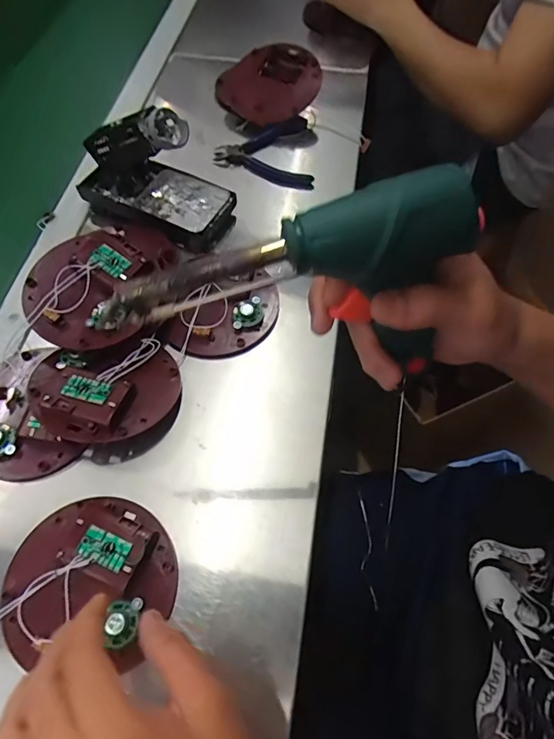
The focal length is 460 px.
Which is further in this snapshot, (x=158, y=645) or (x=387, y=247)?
(x=158, y=645)

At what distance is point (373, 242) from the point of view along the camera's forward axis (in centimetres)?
21.0

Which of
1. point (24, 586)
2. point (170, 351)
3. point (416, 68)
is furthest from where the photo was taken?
point (416, 68)

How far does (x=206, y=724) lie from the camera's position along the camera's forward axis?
21.7cm

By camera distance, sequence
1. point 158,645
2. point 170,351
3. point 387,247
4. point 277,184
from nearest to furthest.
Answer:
point 387,247 < point 158,645 < point 170,351 < point 277,184

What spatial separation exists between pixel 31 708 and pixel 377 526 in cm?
35.3

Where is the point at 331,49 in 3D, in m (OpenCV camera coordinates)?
(0.089, -0.528, 0.767)

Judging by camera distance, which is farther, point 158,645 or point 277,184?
point 277,184

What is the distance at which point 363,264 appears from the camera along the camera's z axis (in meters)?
0.220

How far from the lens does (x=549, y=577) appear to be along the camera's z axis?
358 mm

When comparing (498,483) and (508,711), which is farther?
(498,483)

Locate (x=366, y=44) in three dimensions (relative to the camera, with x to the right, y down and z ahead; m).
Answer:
(0.140, -0.509, 0.728)

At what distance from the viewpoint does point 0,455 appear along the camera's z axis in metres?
0.380

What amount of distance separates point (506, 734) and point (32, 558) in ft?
1.181

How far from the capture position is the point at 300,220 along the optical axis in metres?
0.213

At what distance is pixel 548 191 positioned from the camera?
0.823 metres

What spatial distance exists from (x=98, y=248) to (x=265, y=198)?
0.254 meters

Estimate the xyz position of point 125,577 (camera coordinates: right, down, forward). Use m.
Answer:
(-0.106, 0.145, 0.324)

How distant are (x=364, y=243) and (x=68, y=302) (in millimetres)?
316

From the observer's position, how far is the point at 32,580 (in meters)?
0.330

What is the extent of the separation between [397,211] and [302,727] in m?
0.470

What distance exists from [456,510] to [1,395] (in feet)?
1.472

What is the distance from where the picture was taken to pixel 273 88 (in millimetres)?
621
